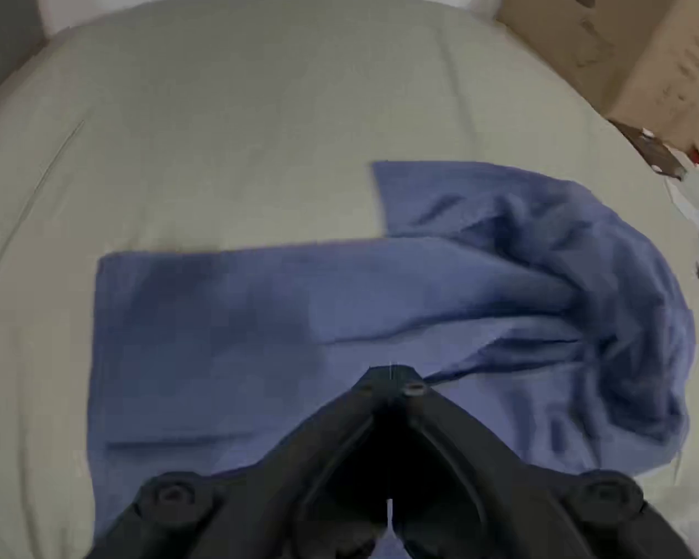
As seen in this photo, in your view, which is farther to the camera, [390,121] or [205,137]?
[390,121]

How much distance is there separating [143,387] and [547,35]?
1.02m

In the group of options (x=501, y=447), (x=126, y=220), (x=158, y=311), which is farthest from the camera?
(x=126, y=220)

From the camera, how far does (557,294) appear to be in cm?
19.0

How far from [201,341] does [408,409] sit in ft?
0.48

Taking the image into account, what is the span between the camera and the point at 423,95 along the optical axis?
33.8 cm

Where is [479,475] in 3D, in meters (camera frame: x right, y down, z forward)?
(0.026, 0.042, 0.055)

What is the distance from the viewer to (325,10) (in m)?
0.48

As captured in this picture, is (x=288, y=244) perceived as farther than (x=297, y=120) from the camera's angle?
No

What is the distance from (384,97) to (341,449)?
36.1 centimetres

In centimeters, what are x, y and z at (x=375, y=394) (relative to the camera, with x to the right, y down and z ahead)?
(0.7, 3.5, 9.3)

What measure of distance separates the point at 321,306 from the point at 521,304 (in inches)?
5.27

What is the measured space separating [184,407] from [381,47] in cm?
52.4

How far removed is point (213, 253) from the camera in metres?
0.21

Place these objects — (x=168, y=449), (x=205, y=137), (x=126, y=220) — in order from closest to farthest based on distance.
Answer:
(x=168, y=449) → (x=126, y=220) → (x=205, y=137)

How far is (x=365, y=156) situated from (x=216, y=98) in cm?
19.3

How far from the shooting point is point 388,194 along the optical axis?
9.82 inches

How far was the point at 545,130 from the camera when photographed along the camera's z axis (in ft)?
1.12

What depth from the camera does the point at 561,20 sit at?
1.551 ft

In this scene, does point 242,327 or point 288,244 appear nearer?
point 242,327

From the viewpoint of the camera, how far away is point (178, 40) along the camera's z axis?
0.38m

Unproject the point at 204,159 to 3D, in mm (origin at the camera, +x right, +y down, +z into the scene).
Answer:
(-133, -103, 251)

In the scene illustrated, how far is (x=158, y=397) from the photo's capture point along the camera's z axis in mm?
163
